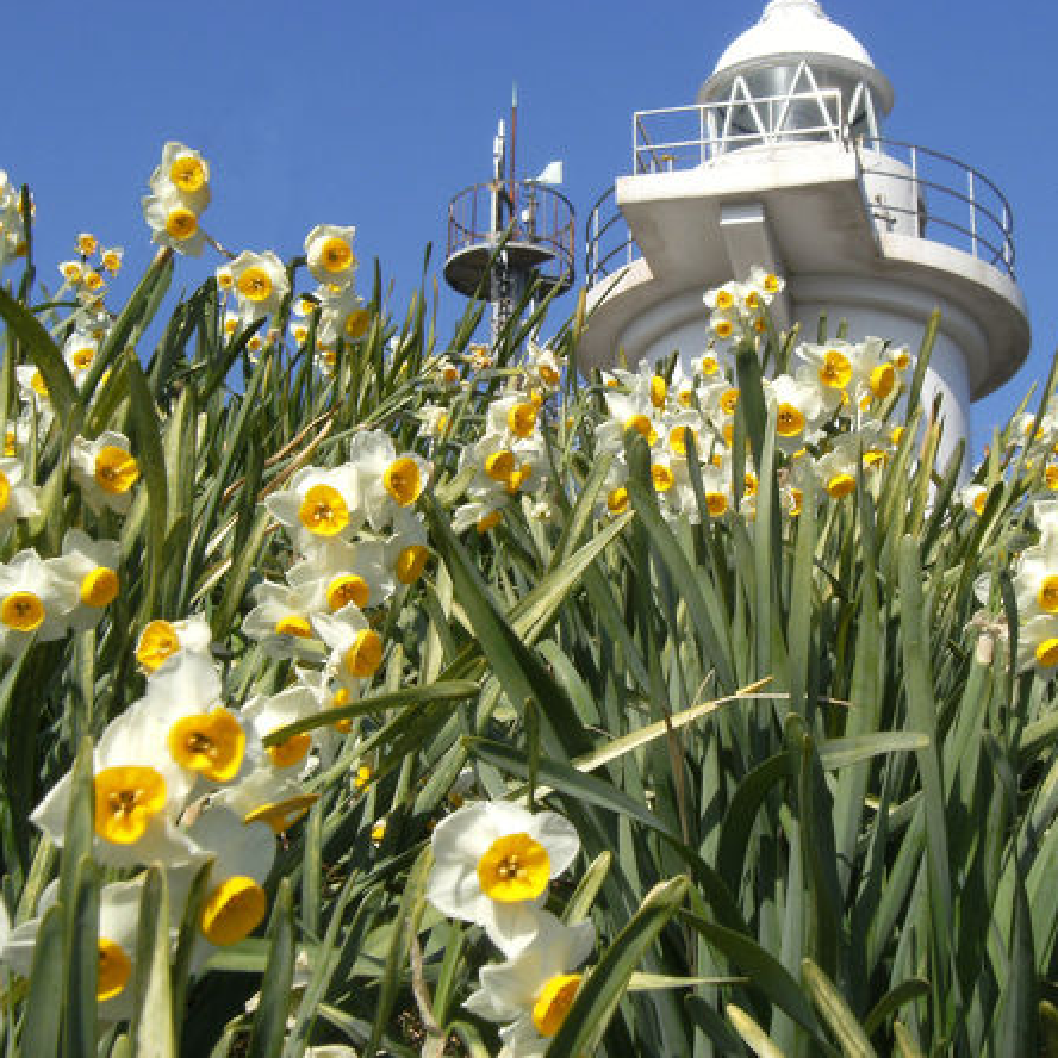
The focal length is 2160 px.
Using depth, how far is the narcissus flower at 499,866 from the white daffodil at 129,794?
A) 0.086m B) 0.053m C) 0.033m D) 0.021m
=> A) 0.086m
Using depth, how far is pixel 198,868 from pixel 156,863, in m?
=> 0.012m
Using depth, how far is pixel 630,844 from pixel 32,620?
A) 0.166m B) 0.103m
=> A) 0.166m
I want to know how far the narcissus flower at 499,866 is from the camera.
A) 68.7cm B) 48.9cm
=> B) 48.9cm
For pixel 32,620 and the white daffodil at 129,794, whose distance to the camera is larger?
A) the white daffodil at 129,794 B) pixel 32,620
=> B) pixel 32,620
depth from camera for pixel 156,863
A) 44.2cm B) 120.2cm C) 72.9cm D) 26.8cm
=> A) 44.2cm
